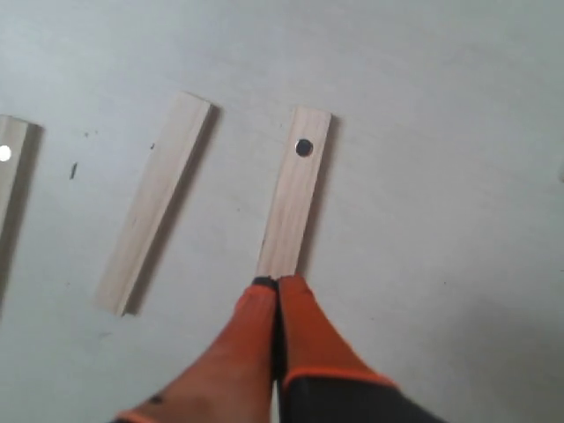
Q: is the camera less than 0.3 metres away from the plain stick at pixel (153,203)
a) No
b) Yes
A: b
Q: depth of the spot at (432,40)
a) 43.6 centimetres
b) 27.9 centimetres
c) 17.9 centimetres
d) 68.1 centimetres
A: c
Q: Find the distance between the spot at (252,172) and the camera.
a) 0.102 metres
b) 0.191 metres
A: b
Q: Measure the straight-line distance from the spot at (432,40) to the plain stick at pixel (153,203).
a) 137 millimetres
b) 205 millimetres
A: a
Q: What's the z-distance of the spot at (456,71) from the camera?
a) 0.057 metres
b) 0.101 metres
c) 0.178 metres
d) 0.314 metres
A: c
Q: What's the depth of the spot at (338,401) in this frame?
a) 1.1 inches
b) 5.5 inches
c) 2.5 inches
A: c
